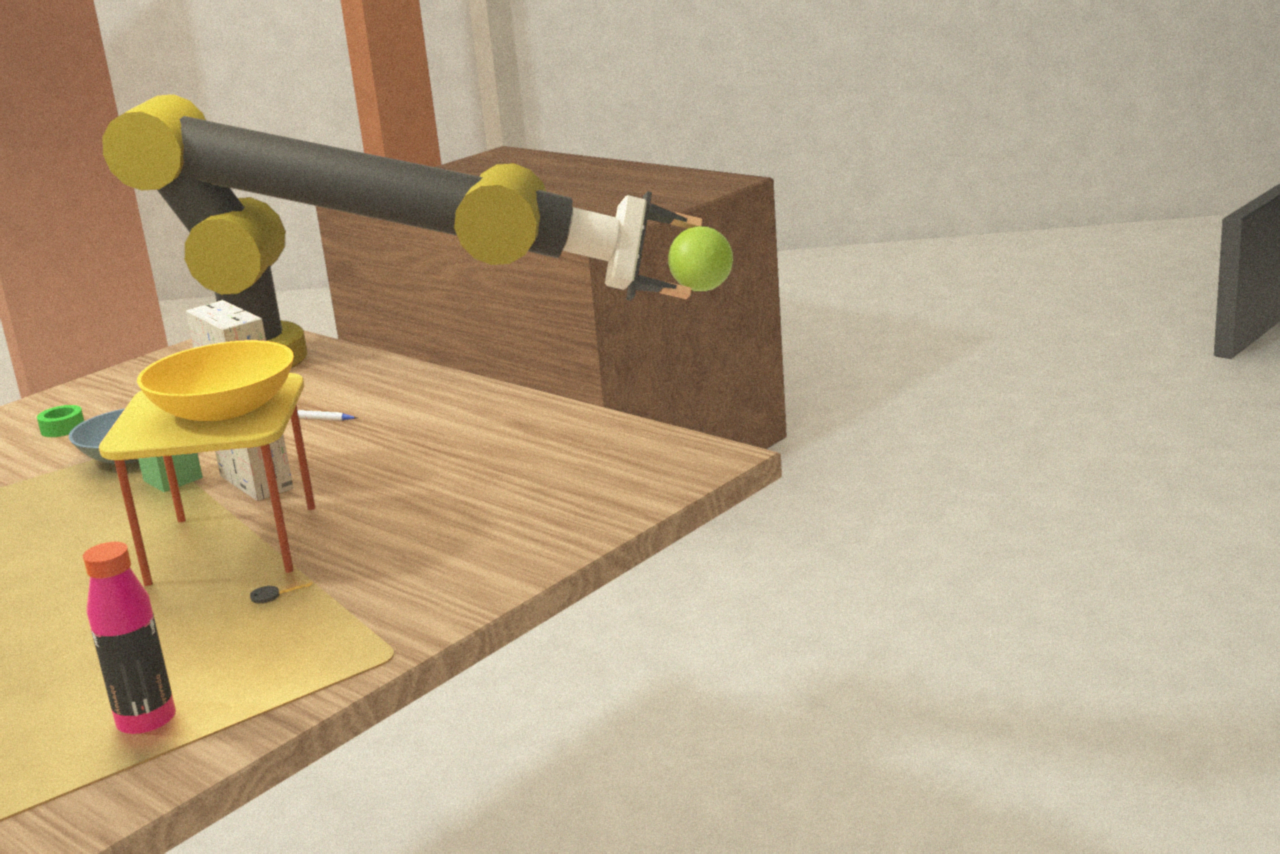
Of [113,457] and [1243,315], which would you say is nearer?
[113,457]

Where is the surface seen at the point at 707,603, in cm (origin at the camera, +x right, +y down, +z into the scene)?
(12.0, 31.5, 274.0)

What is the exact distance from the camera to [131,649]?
3.524ft

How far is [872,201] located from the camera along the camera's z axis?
465.5 cm

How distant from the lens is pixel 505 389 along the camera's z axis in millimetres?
1678

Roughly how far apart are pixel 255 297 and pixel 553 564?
661mm

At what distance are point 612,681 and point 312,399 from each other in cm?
99.4

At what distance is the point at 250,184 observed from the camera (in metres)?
1.70

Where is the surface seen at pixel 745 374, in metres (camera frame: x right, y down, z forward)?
(0.221, -0.110, 3.223)

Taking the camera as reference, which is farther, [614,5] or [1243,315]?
[614,5]

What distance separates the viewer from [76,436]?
5.177 ft

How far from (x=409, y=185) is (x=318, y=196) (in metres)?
0.11

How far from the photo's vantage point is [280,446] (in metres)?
1.46

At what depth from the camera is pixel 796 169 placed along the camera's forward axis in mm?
4617

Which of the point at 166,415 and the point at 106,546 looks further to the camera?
the point at 166,415

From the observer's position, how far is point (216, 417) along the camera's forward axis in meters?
1.27

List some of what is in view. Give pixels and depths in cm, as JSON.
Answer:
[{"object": "key", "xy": [275, 591], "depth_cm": 127.4}]

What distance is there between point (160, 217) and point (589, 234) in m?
3.33
